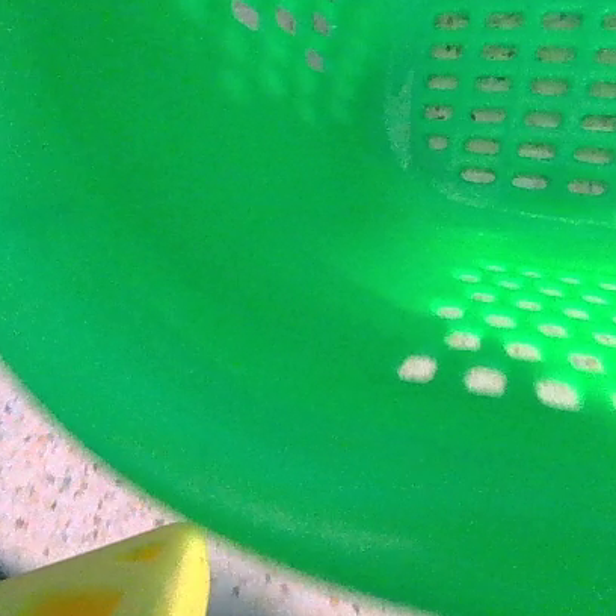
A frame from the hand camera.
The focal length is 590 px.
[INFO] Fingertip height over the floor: 5.9 cm
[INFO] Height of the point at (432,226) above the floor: 0.0 cm
